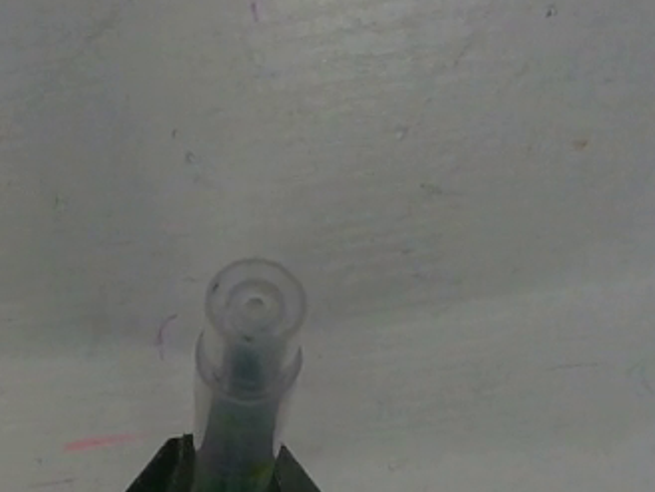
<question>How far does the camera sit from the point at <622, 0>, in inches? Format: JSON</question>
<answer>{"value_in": 5.6}</answer>
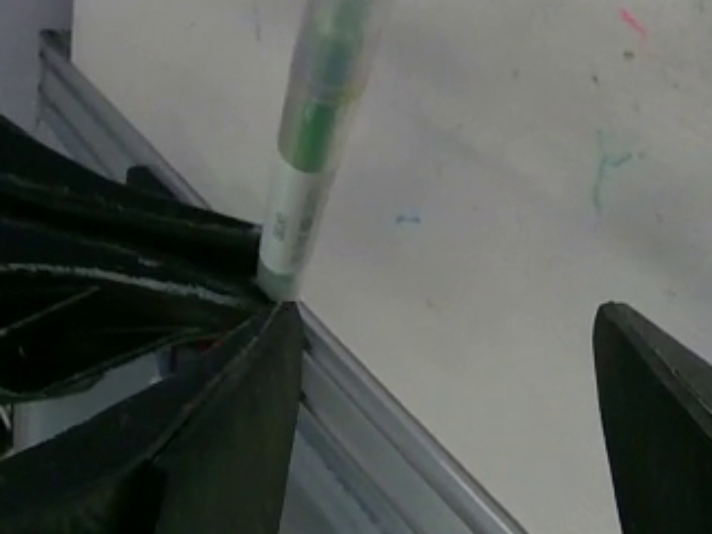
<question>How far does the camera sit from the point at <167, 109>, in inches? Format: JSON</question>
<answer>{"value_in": 21.7}</answer>
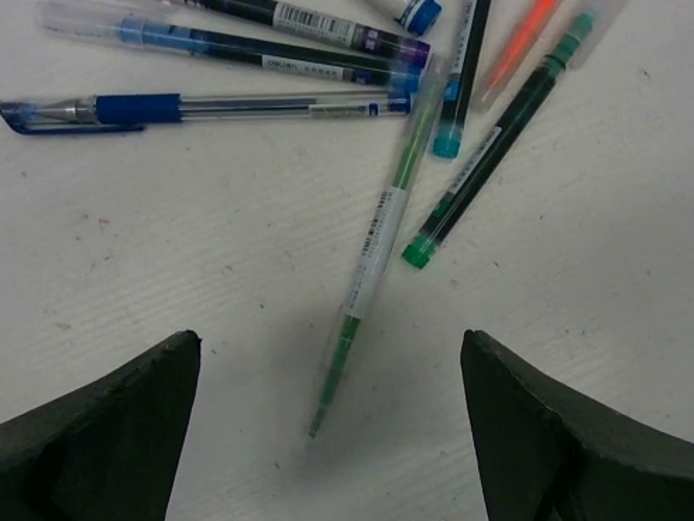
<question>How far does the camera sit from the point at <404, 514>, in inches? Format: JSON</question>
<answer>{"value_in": 7.8}</answer>
